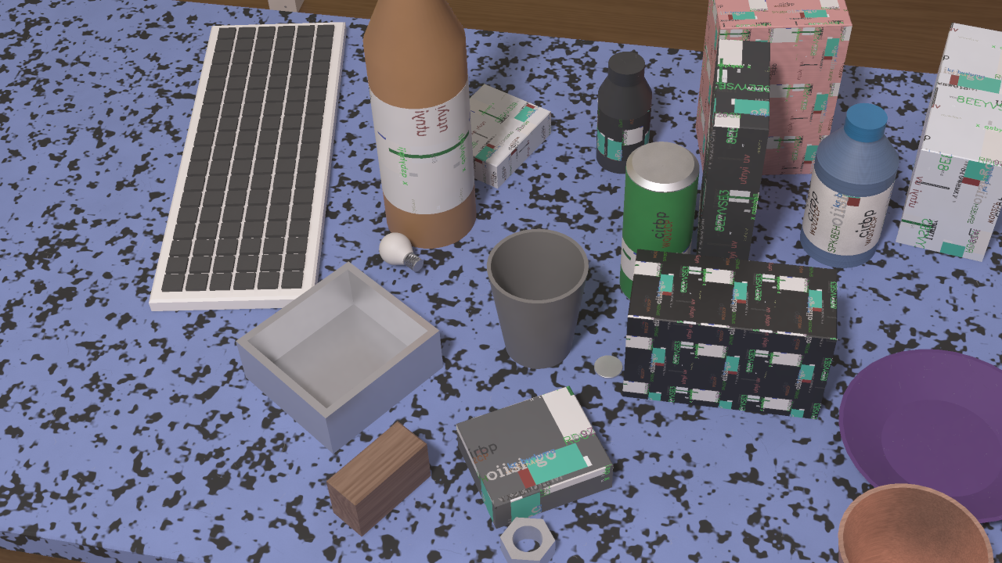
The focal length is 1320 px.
Q1. If you measured straight from the spot at (984, 249) to the spot at (556, 475) with a ruler, what would you get?
1) 409 millimetres 2) 198 millimetres
A1. 1

Q2. Distance of the plate at (929, 426) from the lens?
1) 493 millimetres 2) 947 millimetres
A2. 2

Q3. Assess if the box at (730, 333) is at a larger distance from the camera than the spot at (936, 4).
1) No 2) Yes
A3. 1

Q4. Which object has the greater depth, the nut at (528, 532) or the spot at (131, 224)?
1) the nut at (528, 532) 2) the spot at (131, 224)
A4. 2

Q5. Please report the distance between the lens and the can at (657, 203).
1) 522 millimetres 2) 946 millimetres
A5. 2

Q6. hey which is further back, the spot at (443, 185) or the spot at (556, 475)
1) the spot at (556, 475) 2) the spot at (443, 185)
A6. 2

Q7. Camera distance of the spot at (727, 193)?
1) 642 millimetres 2) 966 millimetres
A7. 2

